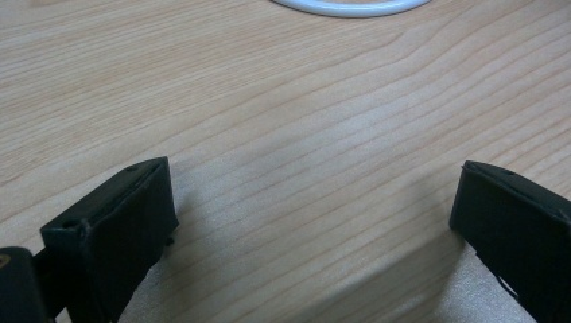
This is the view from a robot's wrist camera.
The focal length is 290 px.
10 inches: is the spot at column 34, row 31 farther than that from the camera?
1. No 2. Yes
1

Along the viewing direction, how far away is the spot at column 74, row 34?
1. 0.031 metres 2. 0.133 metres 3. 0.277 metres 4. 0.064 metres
2

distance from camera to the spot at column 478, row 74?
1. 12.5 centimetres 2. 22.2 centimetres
1

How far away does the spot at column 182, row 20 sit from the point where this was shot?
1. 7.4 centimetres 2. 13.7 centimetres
2

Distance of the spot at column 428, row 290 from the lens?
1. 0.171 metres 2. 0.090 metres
2

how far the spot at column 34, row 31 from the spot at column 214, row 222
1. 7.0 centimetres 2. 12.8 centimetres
2

